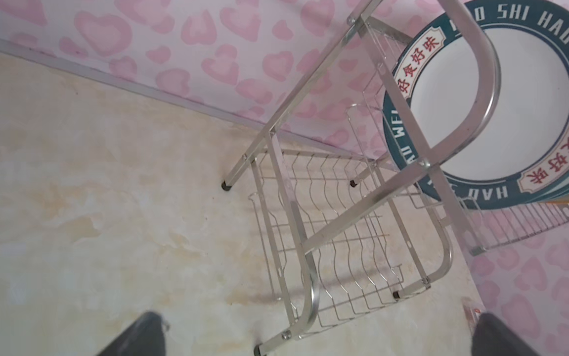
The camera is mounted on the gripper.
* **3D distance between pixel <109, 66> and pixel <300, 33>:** 12 inches
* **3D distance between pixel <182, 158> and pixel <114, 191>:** 4 inches
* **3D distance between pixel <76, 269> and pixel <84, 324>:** 2 inches
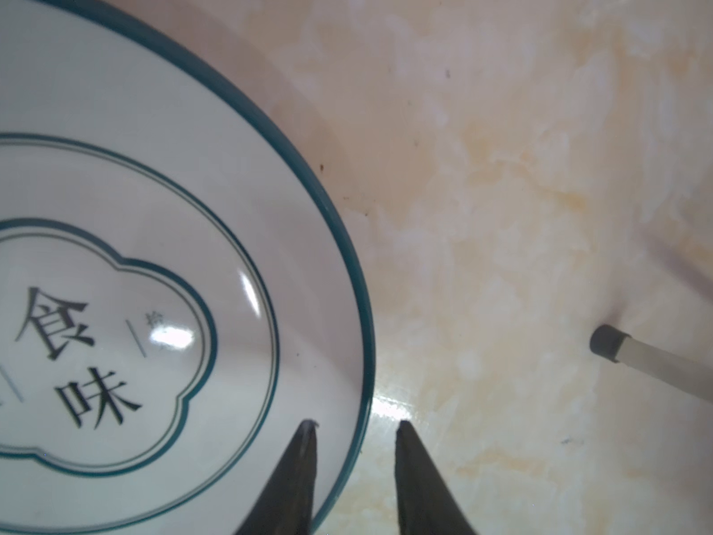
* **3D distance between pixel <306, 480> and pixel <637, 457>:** 9 inches
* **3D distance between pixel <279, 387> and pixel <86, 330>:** 3 inches
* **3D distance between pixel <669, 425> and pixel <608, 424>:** 2 inches
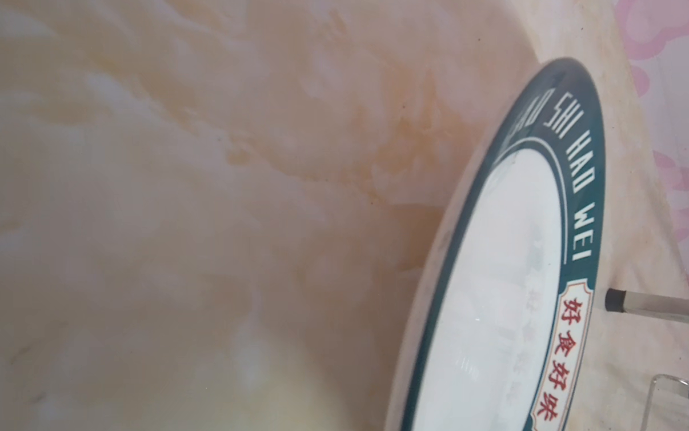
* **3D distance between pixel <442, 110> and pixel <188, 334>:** 5 inches
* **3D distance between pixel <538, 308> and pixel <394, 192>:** 4 inches
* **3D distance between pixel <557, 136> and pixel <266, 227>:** 5 inches
